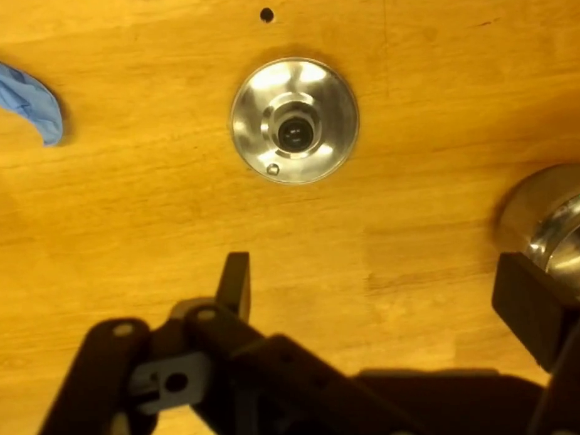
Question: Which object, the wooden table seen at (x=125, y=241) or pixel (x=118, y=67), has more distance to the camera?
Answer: the wooden table seen at (x=125, y=241)

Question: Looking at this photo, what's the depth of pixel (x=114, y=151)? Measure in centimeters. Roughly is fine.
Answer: 36 cm

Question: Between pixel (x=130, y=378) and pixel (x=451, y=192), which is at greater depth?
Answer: pixel (x=451, y=192)

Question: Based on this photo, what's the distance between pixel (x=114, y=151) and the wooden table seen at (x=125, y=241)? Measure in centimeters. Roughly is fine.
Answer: 8 cm

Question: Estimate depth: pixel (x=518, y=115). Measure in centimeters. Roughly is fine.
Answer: 35 cm

